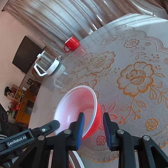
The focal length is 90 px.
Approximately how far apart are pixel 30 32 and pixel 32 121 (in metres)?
1.920

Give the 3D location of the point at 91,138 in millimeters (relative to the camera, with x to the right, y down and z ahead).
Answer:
(12, 107, 148)

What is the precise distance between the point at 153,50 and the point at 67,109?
26.3 centimetres

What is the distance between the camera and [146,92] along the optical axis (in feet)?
0.417

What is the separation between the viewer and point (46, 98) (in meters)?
0.434

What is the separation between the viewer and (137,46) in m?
0.206

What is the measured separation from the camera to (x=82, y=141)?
155mm

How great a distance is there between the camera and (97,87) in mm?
222

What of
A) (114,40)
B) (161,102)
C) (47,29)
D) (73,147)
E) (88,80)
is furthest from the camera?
(47,29)

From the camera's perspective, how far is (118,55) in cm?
23.7

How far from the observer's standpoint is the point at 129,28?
0.304 m

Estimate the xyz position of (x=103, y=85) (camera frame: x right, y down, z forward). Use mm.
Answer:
(48, 4, 210)

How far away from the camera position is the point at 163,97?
0.322 ft

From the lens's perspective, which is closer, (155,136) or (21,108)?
(155,136)

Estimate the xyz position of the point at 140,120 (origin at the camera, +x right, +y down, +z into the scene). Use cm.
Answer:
(8.9, 5.7, 10.9)

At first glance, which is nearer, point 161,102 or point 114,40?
point 161,102

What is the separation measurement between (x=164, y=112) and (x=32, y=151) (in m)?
0.172

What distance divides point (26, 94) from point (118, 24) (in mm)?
3052

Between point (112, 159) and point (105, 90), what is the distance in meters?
0.147

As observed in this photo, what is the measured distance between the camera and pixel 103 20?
49.99 inches

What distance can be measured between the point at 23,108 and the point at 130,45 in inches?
116.97

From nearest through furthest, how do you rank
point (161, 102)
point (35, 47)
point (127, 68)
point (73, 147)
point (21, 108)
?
1. point (73, 147)
2. point (161, 102)
3. point (127, 68)
4. point (35, 47)
5. point (21, 108)

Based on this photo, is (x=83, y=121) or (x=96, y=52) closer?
(x=83, y=121)
